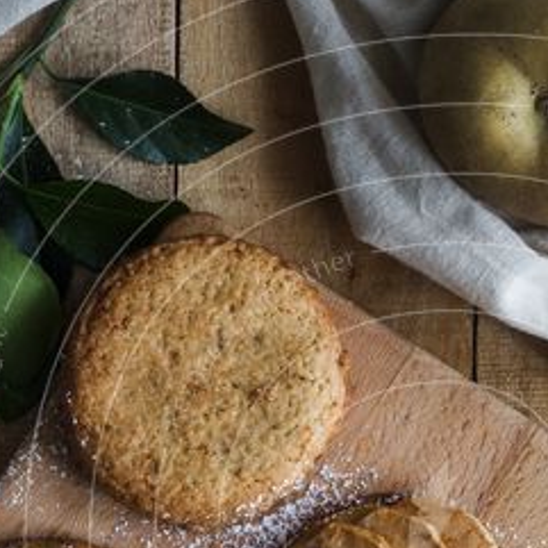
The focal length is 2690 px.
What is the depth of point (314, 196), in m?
0.79
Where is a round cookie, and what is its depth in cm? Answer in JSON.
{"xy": [203, 380], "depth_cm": 76.7}
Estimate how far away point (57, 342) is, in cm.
77.9
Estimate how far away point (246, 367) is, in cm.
76.7
